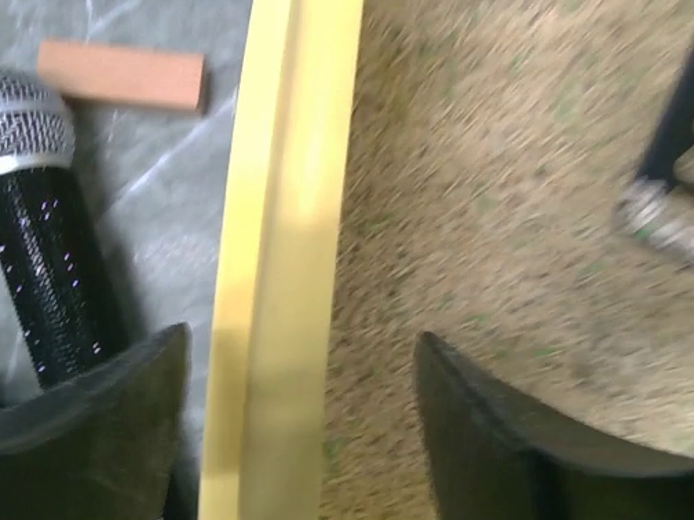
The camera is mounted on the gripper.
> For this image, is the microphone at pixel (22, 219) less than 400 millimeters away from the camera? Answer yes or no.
Yes.
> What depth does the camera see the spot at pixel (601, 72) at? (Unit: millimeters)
253 millimeters.
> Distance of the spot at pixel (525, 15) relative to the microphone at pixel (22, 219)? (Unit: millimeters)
236 millimeters.
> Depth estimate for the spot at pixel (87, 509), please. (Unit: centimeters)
8.3 centimeters.
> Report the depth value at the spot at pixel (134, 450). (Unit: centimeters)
10.4 centimeters.
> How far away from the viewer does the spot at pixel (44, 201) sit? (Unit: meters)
0.210 meters.
